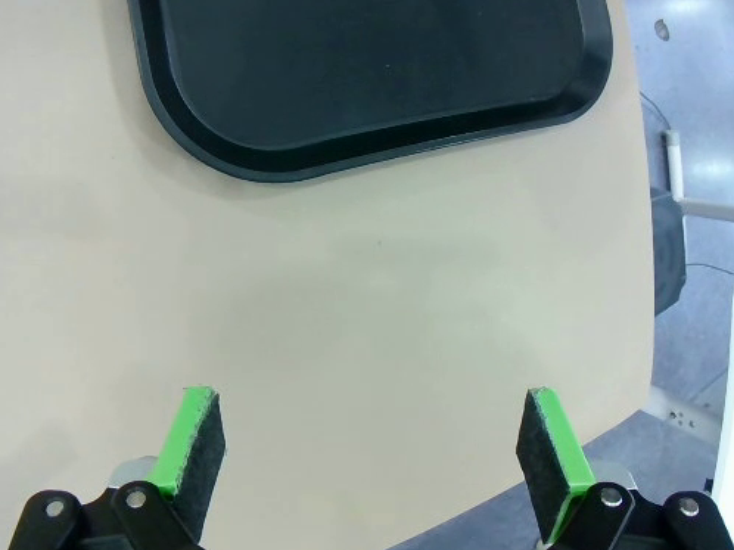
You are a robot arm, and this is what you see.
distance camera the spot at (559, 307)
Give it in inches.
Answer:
Looks like 12.6 inches.
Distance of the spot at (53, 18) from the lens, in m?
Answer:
Close to 0.185 meters.
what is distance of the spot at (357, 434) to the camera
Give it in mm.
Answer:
Looks like 281 millimeters.
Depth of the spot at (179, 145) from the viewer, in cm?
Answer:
The depth is 21.9 centimeters.
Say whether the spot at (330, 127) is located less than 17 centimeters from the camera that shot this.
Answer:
no
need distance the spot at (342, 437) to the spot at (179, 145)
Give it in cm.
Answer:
Best guess: 17.0 centimeters.
